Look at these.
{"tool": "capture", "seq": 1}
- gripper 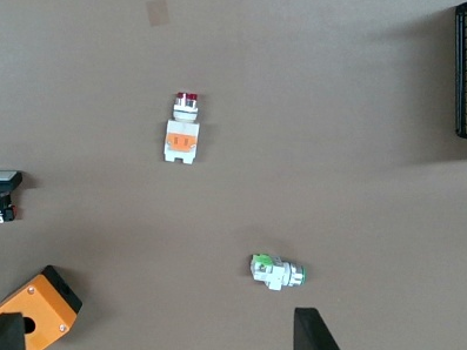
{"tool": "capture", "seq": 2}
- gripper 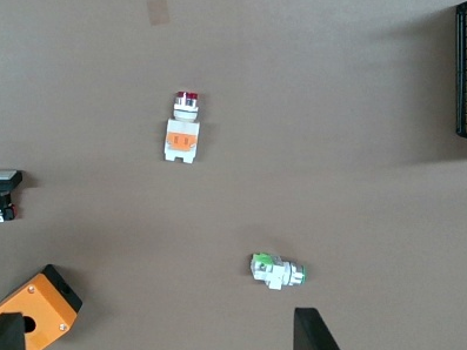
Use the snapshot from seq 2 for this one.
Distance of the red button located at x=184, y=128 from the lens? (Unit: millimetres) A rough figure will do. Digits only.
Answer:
531
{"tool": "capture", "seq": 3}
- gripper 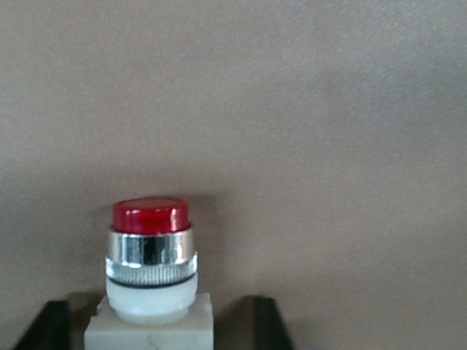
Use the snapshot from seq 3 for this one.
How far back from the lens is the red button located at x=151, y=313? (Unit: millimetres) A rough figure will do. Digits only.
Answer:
135
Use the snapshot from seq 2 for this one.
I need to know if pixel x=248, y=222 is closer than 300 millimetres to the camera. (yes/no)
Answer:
No
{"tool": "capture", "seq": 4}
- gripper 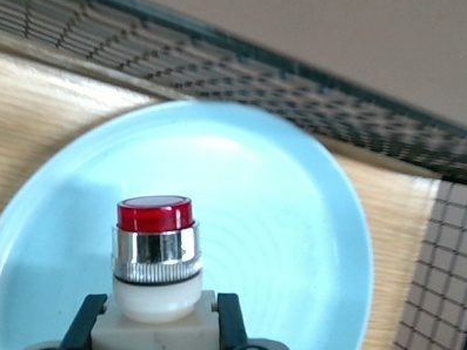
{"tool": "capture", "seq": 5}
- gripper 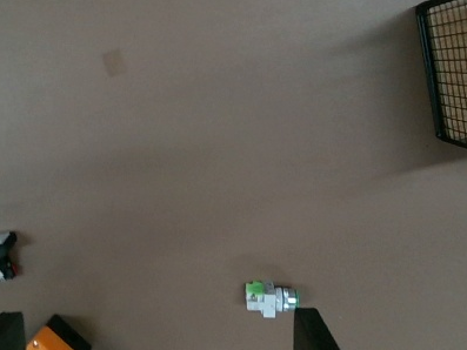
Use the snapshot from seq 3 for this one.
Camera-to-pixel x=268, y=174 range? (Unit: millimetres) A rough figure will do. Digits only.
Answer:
152
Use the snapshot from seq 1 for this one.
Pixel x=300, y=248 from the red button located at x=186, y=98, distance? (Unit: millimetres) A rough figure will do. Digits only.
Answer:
238
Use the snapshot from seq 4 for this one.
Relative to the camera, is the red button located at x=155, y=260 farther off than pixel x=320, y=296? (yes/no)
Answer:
No
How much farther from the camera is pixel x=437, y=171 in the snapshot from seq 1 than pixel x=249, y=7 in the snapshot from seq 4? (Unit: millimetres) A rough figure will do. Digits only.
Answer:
390
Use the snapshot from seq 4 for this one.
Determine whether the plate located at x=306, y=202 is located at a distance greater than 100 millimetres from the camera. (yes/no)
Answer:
Yes
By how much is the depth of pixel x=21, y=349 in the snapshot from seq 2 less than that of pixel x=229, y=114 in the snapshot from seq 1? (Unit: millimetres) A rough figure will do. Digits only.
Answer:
406
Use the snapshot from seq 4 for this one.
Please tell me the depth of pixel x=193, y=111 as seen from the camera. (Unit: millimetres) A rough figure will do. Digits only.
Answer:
205
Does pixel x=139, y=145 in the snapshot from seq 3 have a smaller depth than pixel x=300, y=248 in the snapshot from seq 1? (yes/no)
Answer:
Yes
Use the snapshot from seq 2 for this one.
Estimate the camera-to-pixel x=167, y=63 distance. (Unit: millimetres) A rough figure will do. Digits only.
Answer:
534
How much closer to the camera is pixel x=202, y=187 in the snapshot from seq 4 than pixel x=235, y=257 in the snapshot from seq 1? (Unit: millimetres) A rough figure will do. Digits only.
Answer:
370
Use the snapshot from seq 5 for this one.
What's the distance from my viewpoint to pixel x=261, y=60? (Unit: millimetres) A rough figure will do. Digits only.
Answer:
530
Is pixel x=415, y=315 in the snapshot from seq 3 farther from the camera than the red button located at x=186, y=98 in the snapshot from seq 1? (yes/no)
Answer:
No
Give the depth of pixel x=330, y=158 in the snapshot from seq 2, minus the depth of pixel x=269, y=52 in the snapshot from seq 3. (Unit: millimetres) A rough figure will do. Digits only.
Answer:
427
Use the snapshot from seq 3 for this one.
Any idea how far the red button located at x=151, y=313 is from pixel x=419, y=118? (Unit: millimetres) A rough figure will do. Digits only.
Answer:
105
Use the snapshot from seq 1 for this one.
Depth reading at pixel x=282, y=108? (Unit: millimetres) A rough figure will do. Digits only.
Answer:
556
